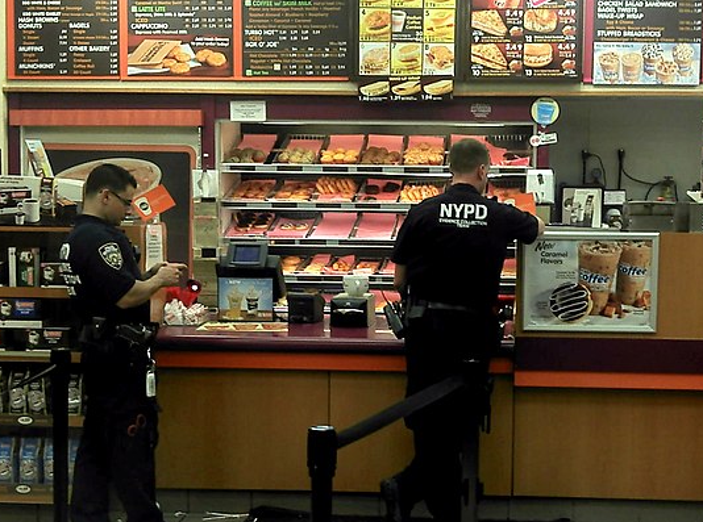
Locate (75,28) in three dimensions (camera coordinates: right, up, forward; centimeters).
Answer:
(-182, 154, 745)

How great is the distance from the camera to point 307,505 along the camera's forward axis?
5591 mm

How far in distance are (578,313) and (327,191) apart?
260cm

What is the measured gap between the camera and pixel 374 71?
7266 mm

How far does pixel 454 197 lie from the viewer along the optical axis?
197 inches

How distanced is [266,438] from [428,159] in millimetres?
2578

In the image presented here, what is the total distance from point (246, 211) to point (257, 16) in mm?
1295

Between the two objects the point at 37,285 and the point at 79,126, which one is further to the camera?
the point at 79,126

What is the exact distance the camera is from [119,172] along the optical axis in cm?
505

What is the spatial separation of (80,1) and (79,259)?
3058 millimetres

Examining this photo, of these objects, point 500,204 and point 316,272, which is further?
point 316,272

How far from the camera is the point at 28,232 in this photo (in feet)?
18.6

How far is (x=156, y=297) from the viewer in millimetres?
5743

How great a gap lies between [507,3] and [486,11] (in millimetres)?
144

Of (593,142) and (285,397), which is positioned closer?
(285,397)

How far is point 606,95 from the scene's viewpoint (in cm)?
723

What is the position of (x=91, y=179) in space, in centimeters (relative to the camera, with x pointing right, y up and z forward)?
(-117, 37, 506)

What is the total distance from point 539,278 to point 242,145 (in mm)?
2992

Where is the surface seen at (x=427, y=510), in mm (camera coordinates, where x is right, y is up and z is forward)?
(375, -1241, 5559)

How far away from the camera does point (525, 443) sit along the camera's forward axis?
540 centimetres

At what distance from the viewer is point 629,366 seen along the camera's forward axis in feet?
17.3
